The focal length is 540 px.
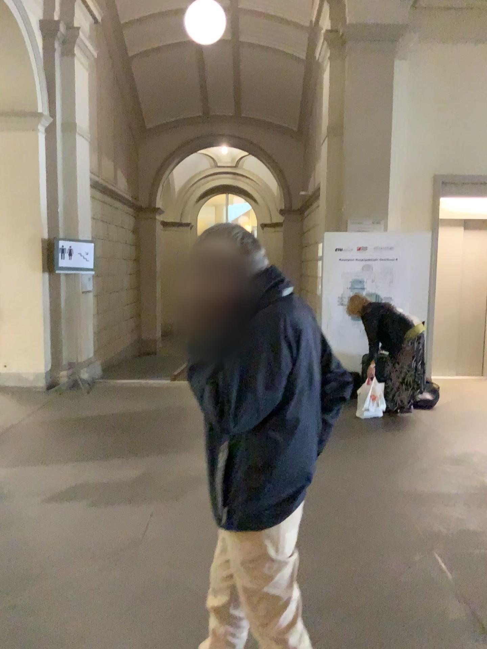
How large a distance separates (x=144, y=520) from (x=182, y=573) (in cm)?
63

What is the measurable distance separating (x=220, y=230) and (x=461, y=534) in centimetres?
253

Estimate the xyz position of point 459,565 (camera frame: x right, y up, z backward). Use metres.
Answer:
(1.11, -1.25, -2.79)

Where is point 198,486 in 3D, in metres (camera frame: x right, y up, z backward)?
(-0.32, -1.13, -3.73)

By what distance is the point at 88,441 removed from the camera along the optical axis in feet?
15.2

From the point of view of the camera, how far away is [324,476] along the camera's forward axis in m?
4.00

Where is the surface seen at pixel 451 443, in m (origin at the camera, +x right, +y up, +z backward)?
(1.82, -1.06, -4.75)

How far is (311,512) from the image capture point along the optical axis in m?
3.38

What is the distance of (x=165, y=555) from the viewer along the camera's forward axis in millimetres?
2844

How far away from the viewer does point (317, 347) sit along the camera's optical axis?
4.90 feet

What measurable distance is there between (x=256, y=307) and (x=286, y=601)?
0.84m

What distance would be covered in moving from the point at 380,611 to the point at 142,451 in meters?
2.48

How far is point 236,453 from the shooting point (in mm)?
1467

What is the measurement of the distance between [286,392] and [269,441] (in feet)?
0.46

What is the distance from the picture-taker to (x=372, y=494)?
144 inches

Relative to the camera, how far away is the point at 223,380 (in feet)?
4.48

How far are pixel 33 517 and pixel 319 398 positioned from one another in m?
2.45

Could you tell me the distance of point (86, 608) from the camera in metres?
2.40
